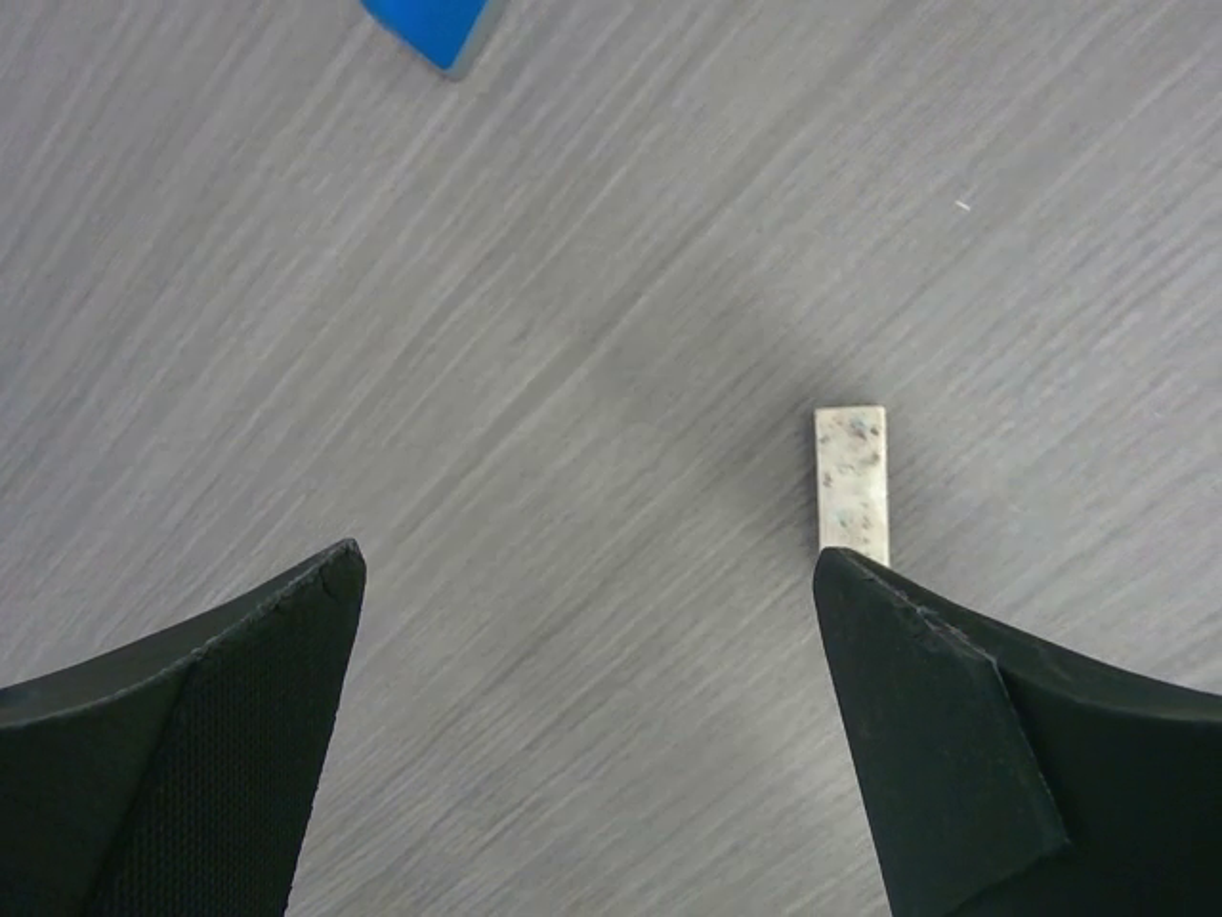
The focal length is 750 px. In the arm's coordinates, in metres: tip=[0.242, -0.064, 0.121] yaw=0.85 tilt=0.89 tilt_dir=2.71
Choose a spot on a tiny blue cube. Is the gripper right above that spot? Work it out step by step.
Tiny blue cube: pixel (447, 29)
Where the gripper would land: (706, 504)
Gap right in the picture ≈ -0.082 m
Gap up in the picture ≈ 0.158 m
Picture right, in the arm's axes = (cos(yaw), sin(yaw)) = (cos(0.85), sin(0.85)) = (0.660, 0.751)
Picture up, in the arm's axes = (-sin(yaw), cos(yaw)) = (-0.751, 0.660)
Move = gap right * picture right + gap up * picture up = -0.082 * (0.660, 0.751) + 0.158 * (-0.751, 0.660) = (-0.173, 0.043) m
Target = tip + move = (0.242, -0.064) + (-0.173, 0.043) = (0.069, -0.021) m
Distance to move = sqrt((-0.173)^2 + 0.043^2) = 0.178 m
Lined up (within 0.02 m)? 0.178 >= 0.02, so no
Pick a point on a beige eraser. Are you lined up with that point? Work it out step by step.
Beige eraser: pixel (850, 434)
Where the gripper would land: (706, 504)
Gap right in the picture ≈ 0.047 m
Gap up in the picture ≈ 0.024 m
Picture right, in the arm's axes = (cos(yaw), sin(yaw)) = (cos(0.85), sin(0.85)) = (0.660, 0.751)
Picture up, in the arm's axes = (-sin(yaw), cos(yaw)) = (-0.751, 0.660)
Move = gap right * picture right + gap up * picture up = 0.047 * (0.660, 0.751) + 0.024 * (-0.751, 0.660) = (0.013, 0.051) m
Target = tip + move = (0.242, -0.064) + (0.013, 0.051) = (0.255, -0.013) m
Distance to move = sqrt(0.013^2 + 0.051^2) = 0.053 m
Lined up (within 0.02 m)? 0.053 >= 0.02, so no
